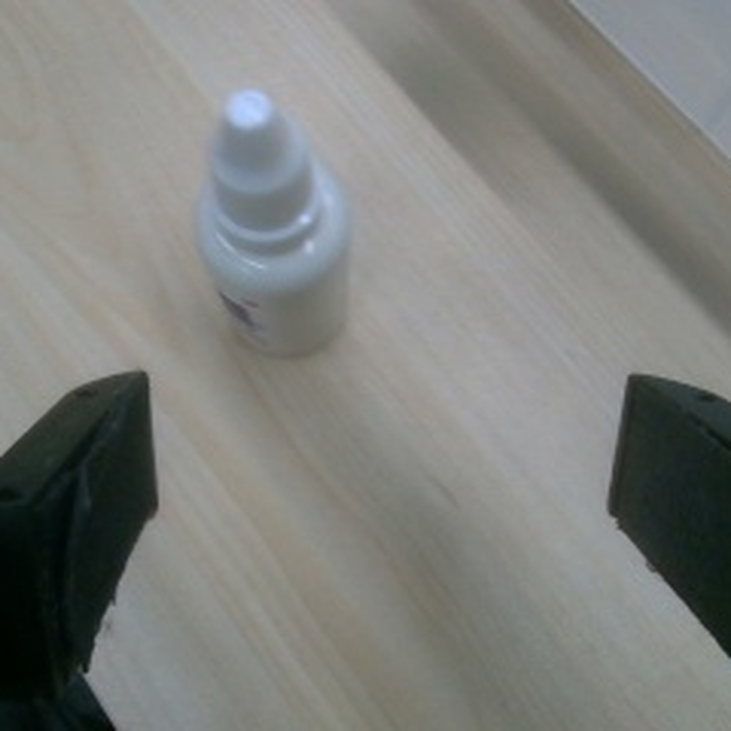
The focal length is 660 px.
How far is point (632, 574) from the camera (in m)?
0.157
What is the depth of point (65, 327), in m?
0.173
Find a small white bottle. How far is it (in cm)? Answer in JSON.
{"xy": [275, 205], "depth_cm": 11.4}
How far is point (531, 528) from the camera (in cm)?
15.9
